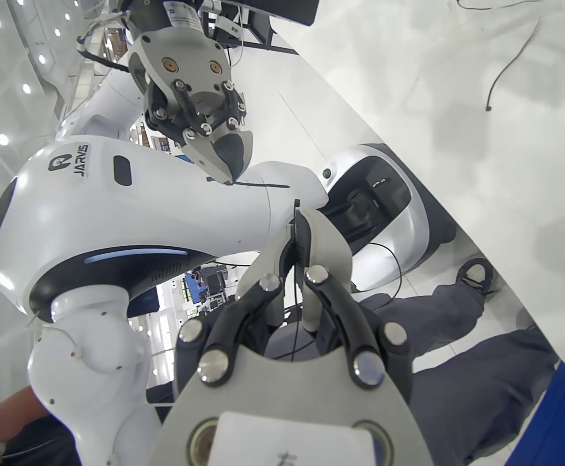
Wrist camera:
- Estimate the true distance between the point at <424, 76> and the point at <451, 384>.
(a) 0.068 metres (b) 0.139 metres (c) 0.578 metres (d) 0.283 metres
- (c)
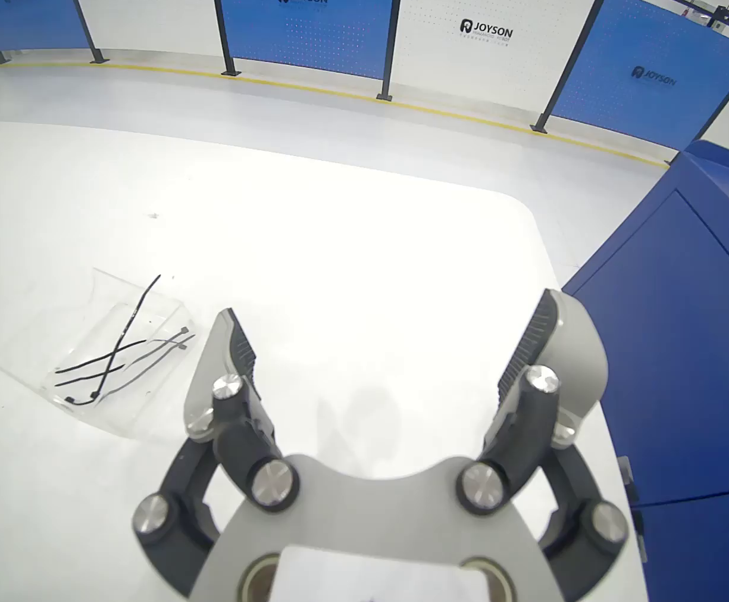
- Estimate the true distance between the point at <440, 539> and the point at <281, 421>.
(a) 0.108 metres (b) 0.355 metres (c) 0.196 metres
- (c)
